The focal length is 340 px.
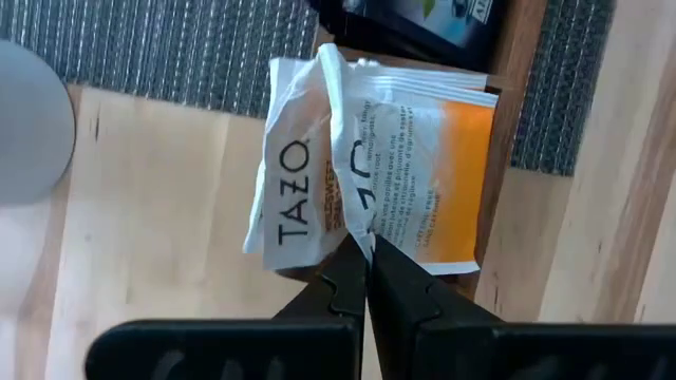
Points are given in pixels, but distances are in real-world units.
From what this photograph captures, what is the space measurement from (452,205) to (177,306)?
164mm

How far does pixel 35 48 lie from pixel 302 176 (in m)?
0.20

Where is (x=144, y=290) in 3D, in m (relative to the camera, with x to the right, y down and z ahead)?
(-0.113, 0.056, 0.194)

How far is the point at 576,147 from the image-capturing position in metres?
0.17

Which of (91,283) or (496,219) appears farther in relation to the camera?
(91,283)

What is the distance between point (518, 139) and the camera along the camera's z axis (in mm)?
167

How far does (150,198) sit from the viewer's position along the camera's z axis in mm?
190

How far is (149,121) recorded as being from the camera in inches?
7.37

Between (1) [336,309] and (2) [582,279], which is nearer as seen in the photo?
(1) [336,309]

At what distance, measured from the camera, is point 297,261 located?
0.341ft

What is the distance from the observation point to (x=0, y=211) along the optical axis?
199 mm

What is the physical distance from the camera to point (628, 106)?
16.1 centimetres

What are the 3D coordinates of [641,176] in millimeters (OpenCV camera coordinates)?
(145, -8, 163)

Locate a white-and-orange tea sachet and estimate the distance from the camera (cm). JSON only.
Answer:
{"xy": [301, 179], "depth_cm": 10.1}

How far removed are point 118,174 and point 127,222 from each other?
0.03 metres

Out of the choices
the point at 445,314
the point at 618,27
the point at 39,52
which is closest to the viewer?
the point at 445,314

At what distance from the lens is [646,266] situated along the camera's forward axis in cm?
16.5

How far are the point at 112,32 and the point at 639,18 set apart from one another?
267 millimetres
